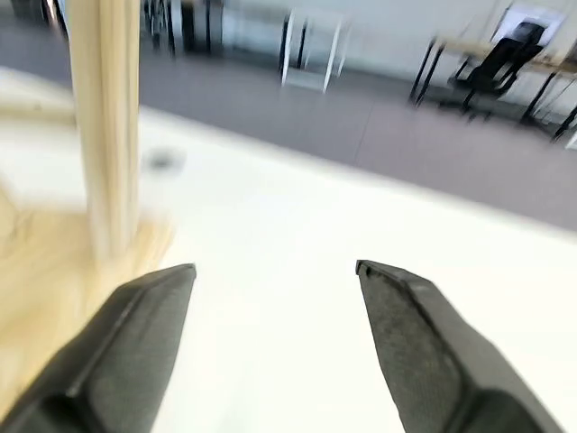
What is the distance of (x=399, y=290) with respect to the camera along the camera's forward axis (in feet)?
0.24

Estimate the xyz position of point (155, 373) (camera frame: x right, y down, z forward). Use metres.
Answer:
(-0.034, 0.035, 0.071)

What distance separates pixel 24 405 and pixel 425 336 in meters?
0.08

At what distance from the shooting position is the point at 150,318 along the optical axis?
69mm

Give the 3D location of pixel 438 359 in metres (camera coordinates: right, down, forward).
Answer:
(0.032, 0.026, 0.057)

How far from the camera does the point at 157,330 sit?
0.238 ft

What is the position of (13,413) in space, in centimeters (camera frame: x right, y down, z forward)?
(-4.6, 3.0, 4.4)

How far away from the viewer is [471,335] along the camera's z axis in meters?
0.06

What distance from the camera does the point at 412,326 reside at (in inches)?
2.60

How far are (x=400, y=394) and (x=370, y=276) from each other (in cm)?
3.5

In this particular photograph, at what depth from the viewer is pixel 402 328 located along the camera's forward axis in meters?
0.07

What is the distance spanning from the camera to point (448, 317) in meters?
0.06

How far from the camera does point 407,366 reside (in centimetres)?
6.8

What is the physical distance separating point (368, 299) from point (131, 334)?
0.233 ft

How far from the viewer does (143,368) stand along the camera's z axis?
66 mm

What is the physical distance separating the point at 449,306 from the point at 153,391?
76 millimetres
